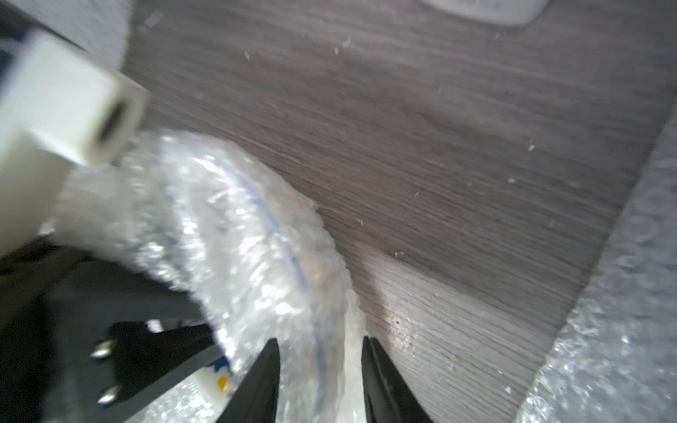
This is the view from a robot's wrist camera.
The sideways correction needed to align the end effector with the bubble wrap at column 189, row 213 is 0.054 m to the left.
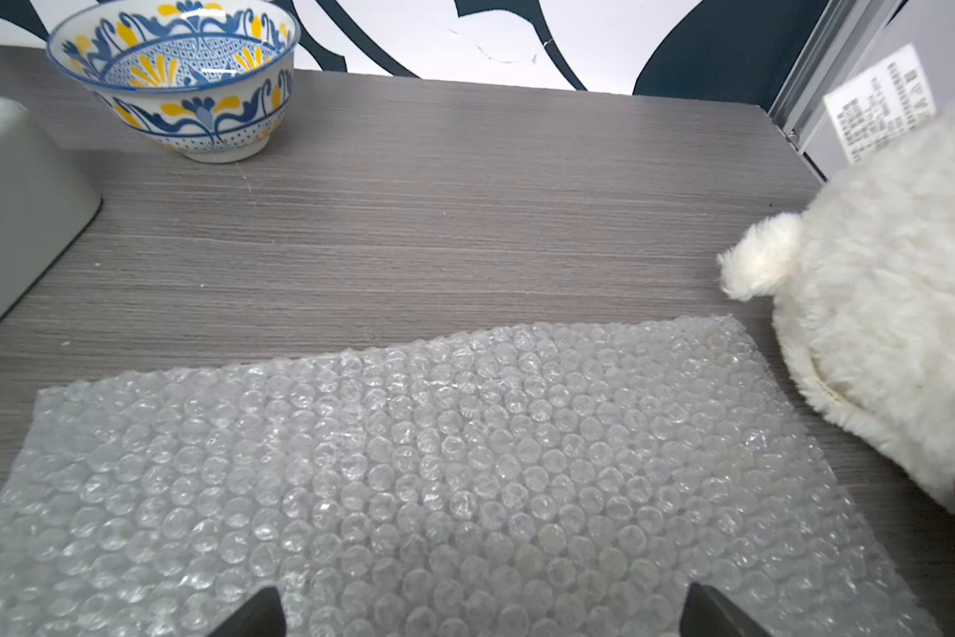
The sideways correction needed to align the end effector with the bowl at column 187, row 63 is 0.209 m to the left.
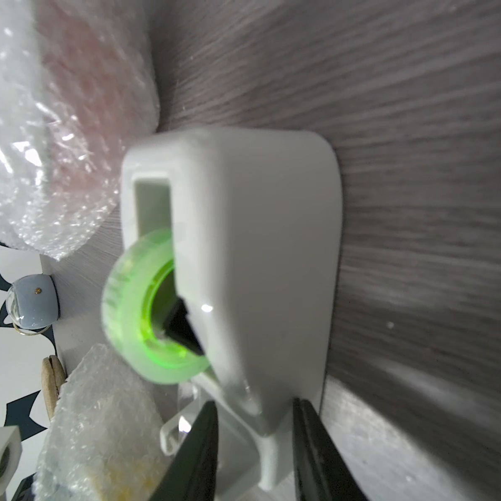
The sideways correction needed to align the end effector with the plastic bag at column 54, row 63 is 0.074 m to the left.
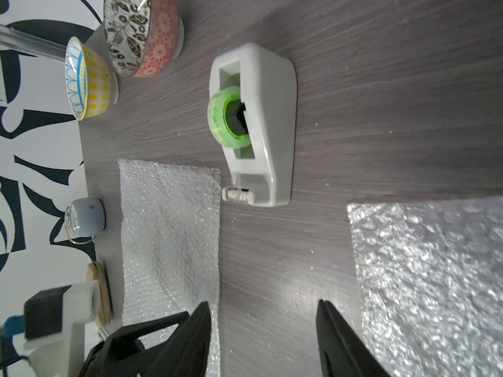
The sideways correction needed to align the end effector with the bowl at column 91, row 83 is 0.286 m to the left.
